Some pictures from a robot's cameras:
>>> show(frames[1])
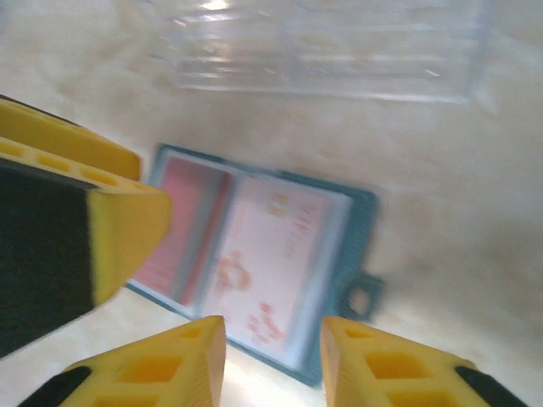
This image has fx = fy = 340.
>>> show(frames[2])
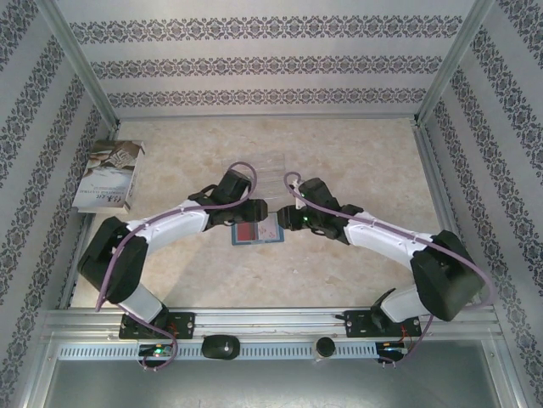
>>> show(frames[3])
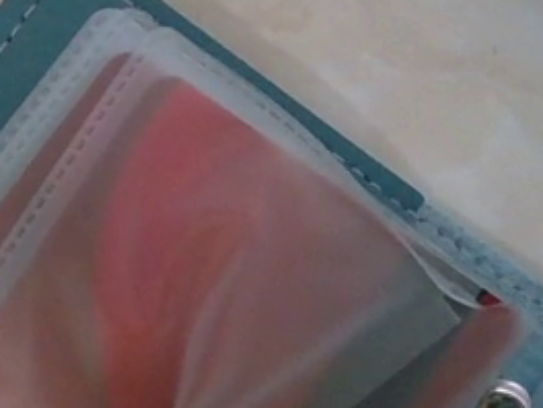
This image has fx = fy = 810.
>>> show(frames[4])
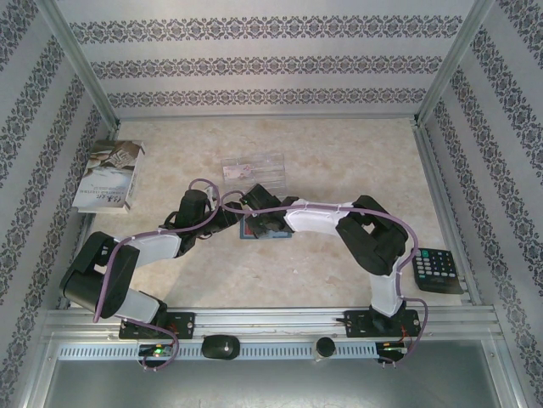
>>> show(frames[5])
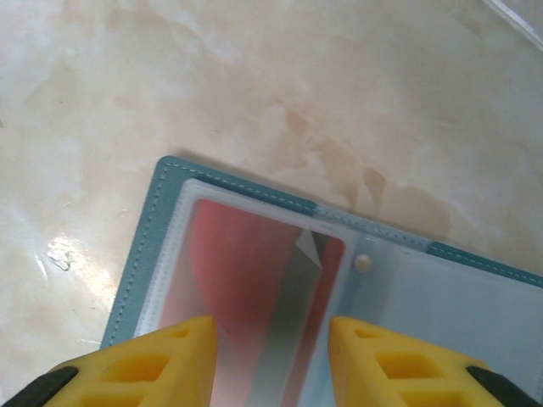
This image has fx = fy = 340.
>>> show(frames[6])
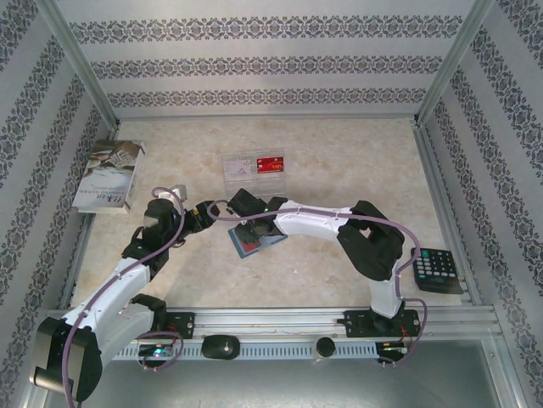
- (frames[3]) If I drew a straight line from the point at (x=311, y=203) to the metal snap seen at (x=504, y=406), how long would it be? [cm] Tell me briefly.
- The distance is about 3.5 cm.
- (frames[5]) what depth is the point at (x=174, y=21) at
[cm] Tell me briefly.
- Roughly 12.3 cm.
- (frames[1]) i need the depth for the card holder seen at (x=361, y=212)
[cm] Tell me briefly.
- Its depth is about 16.9 cm.
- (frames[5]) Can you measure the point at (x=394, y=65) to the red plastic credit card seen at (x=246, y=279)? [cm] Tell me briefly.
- About 9.6 cm, straight-line.
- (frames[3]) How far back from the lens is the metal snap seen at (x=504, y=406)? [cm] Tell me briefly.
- Around 10.8 cm.
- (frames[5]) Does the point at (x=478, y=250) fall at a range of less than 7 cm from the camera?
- Nope
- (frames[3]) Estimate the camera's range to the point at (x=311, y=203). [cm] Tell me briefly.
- About 10.9 cm from the camera.
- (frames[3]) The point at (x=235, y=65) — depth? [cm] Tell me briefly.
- 10.8 cm, roughly.
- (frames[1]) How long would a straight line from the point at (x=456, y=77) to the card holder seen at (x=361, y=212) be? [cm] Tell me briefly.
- Straight line: 8.6 cm.
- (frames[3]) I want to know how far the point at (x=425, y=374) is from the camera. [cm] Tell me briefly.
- Maybe 10.7 cm.
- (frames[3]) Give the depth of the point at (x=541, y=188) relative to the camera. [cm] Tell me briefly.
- 11.3 cm, roughly.
